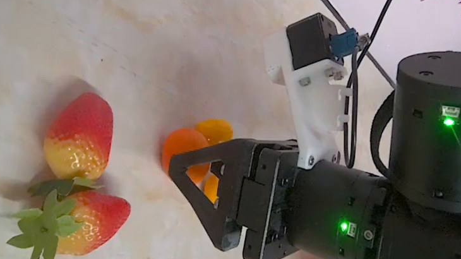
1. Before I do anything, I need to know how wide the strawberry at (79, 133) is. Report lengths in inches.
1.5
